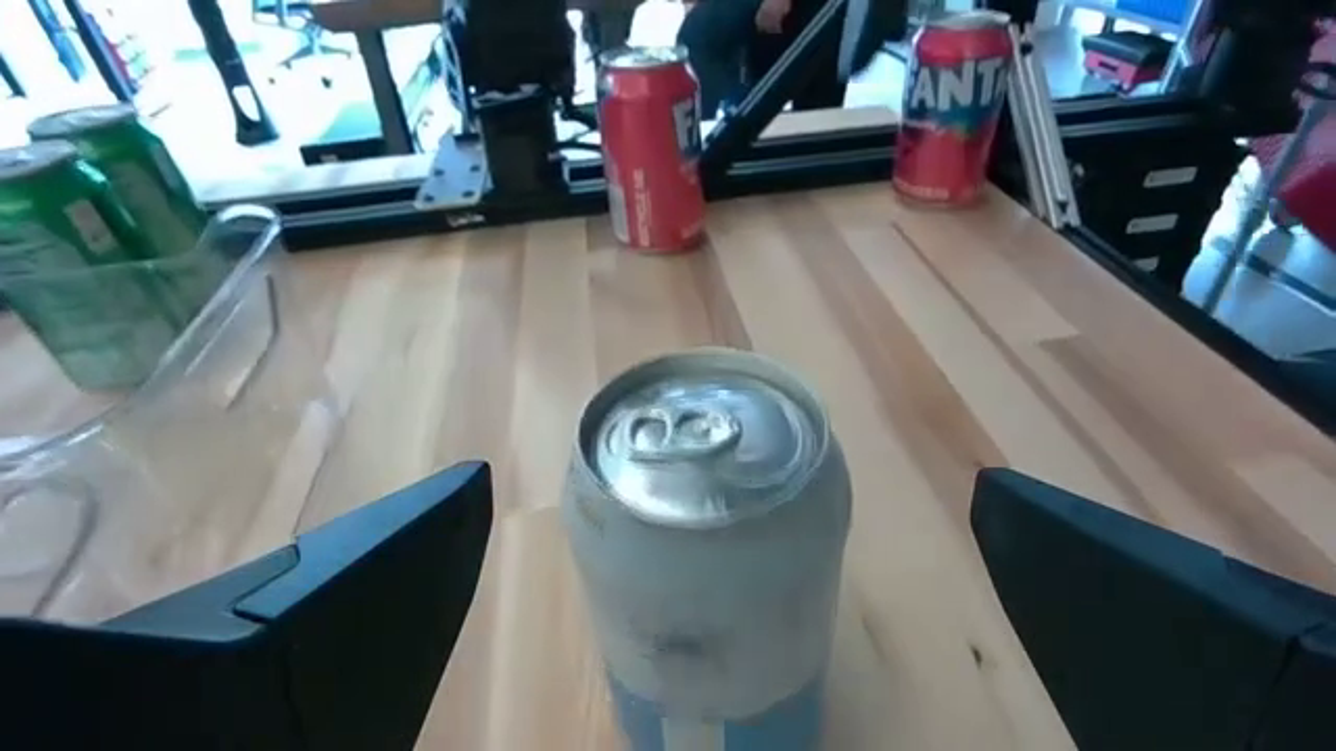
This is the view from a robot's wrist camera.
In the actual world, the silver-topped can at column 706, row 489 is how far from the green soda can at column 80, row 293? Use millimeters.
About 374mm apart.
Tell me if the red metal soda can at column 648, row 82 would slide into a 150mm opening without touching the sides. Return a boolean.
True
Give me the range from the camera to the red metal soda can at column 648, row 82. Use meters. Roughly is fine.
Looks like 0.40m.
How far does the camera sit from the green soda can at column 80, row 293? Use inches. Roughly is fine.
Roughly 13in.
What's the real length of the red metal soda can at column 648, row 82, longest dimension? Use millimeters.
Estimated 123mm.
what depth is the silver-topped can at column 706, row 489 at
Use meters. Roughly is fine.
0.13m or so.
